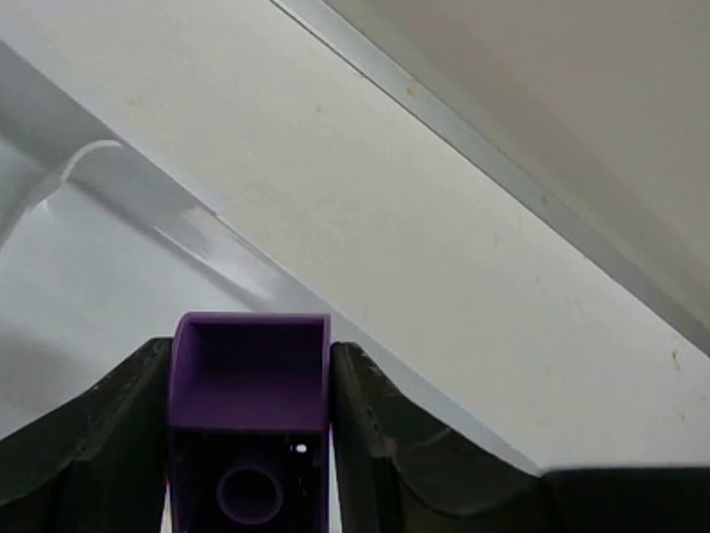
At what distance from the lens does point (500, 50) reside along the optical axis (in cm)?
34.5

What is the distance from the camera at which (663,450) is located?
1.609 ft

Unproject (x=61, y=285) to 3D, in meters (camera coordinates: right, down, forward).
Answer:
(-0.094, 0.006, 0.213)

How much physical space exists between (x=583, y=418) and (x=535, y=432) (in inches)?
2.02

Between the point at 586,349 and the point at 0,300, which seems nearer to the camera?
the point at 0,300

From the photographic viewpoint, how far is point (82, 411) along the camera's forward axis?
97 millimetres

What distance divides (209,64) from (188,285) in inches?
3.63

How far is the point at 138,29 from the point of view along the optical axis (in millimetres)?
254

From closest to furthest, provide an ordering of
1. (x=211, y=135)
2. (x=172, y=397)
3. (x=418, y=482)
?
(x=418, y=482), (x=172, y=397), (x=211, y=135)

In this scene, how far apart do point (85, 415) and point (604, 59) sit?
312 millimetres

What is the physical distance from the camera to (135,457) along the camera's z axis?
0.323ft

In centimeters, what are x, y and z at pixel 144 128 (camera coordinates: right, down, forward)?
(-7.7, -5.1, 24.9)

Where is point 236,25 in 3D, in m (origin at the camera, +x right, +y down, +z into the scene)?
(-0.050, -0.100, 0.287)

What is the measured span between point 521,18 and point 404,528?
0.300 metres

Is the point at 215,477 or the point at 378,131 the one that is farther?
the point at 378,131

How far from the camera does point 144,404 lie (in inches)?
4.22

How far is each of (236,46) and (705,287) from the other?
41.1 cm

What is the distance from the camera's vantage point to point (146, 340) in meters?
0.231

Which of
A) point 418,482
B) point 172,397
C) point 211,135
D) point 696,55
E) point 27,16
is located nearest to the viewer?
point 418,482

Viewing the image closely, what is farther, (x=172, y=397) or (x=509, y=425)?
(x=509, y=425)

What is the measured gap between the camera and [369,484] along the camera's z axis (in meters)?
0.085

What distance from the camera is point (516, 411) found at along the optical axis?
37.8cm

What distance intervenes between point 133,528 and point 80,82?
18.2 centimetres
